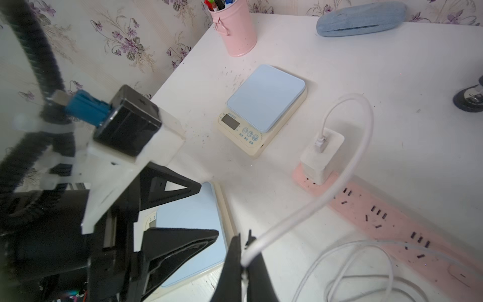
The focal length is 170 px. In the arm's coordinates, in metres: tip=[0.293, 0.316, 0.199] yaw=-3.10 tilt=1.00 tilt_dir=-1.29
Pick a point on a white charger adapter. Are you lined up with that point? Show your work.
White charger adapter: at (317, 161)
Where the gripper would land, going straight down: (287, 247)
Offset right in the image ≈ 0.057 m
Offset up in the image ≈ 0.087 m
Image right, in the arm's axes = (cos(yaw), sin(yaw)) = (cos(-3.10), sin(-3.10)) = (-0.999, -0.042)
Image up, in the arm's axes = (-sin(yaw), cos(yaw)) = (0.042, -0.999)
Move = offset right × image right + offset up × image up = 0.057 × (-0.999, -0.042) + 0.087 × (0.042, -0.999) = (-0.053, -0.089) m
Goal = tip + move = (0.293, 0.316) + (-0.053, -0.089) = (0.240, 0.227) m
Distance to move = √((-0.053)² + (-0.089)²) = 0.104 m
Lined up (within 0.02 m)? 0.104 ≥ 0.02, so no
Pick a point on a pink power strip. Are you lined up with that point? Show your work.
Pink power strip: at (381, 220)
Where the gripper would land, going straight down: (287, 247)
Offset right in the image ≈ 0.119 m
Offset up in the image ≈ 0.028 m
Image right, in the arm's axes = (cos(yaw), sin(yaw)) = (cos(-3.10), sin(-3.10)) = (-0.999, -0.042)
Image up, in the arm's axes = (-sin(yaw), cos(yaw)) = (0.042, -0.999)
Move = offset right × image right + offset up × image up = 0.119 × (-0.999, -0.042) + 0.028 × (0.042, -0.999) = (-0.118, -0.033) m
Goal = tip + move = (0.293, 0.316) + (-0.118, -0.033) = (0.175, 0.283) m
Distance to move = √((-0.118)² + (-0.033)²) = 0.123 m
Lined up (within 0.02 m)? 0.123 ≥ 0.02, so no
